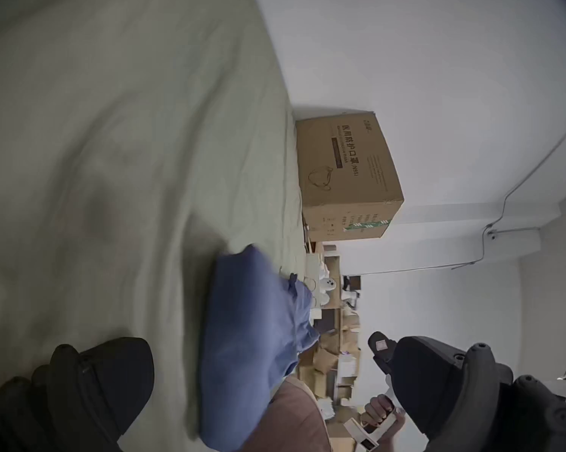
**Which object lies further away from the lens, the spot at (x=329, y=167) or the spot at (x=427, y=294)?**
The spot at (x=427, y=294)

**What's the range from the camera to the spot at (x=399, y=200) (feet)?**
Approximately 3.0 ft

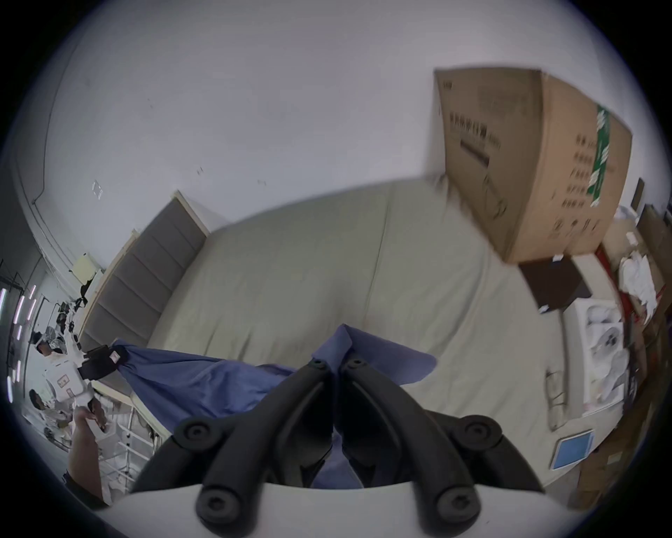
**Which object lies further away from the lens, the spot at (x=439, y=399) or the spot at (x=256, y=364)?**
The spot at (x=256, y=364)

**What's the range from the camera to the spot at (x=296, y=239) (feet)?**
Approximately 2.6 ft

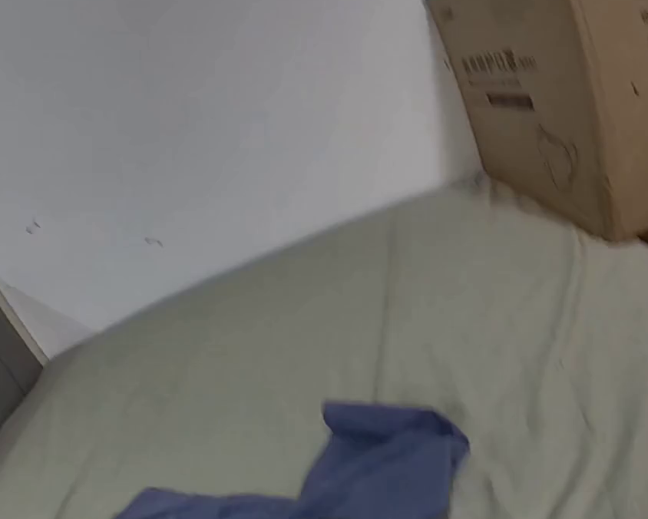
**Which object lies further away from the lens, the spot at (x=604, y=52) or the spot at (x=178, y=514)?**
The spot at (x=604, y=52)

**What's the range from the camera to the spot at (x=73, y=433) (feet)?**
Approximately 2.3 ft

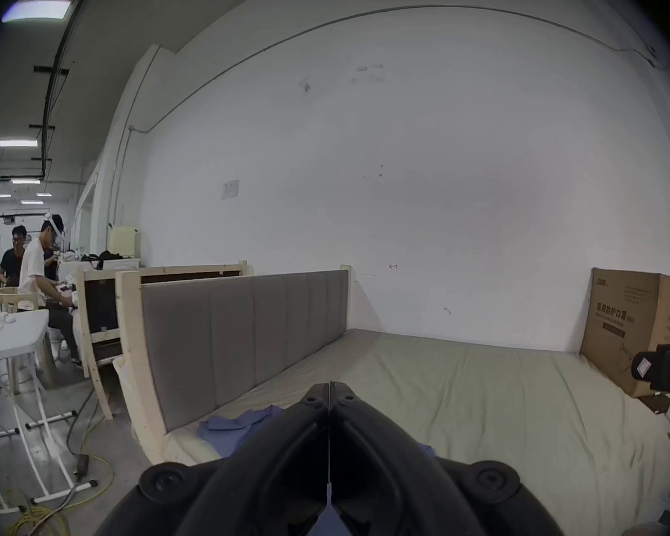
**Which object lies further away from the lens, the spot at (x=469, y=378) or the spot at (x=359, y=159)?**
The spot at (x=359, y=159)

**What's the range from the camera to the spot at (x=262, y=226) (feet)?**
Approximately 5.6 ft

